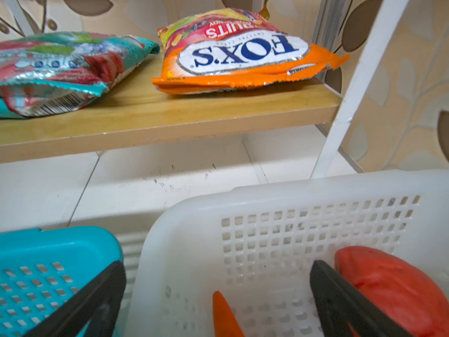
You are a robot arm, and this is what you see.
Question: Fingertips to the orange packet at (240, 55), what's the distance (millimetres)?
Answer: Close to 131 mm.

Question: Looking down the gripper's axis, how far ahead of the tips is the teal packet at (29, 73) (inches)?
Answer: Around 2 in forward.

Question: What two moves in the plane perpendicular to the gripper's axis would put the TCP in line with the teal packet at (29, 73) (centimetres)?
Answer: Shift 10 cm left and 8 cm up.

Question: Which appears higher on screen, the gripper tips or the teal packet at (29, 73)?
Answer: The teal packet at (29, 73) is higher in the image.

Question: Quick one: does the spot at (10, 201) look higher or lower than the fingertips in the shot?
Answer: The spot at (10, 201) is higher in the shot.

